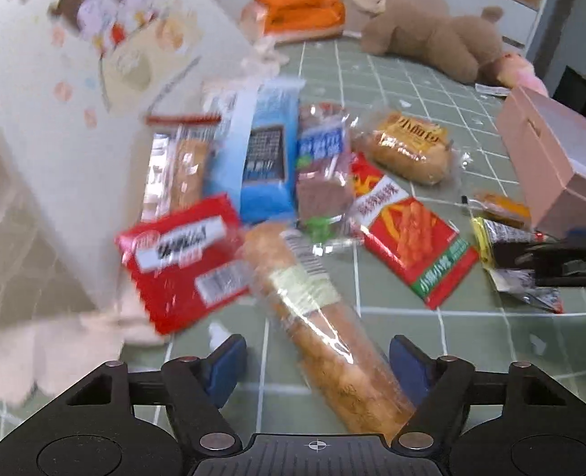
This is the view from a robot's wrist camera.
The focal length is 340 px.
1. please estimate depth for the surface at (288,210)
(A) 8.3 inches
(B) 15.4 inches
(A) 8.3 inches
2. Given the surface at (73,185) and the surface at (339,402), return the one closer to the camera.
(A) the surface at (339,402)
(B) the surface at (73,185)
(A) the surface at (339,402)
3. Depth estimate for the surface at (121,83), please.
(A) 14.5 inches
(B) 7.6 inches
(B) 7.6 inches
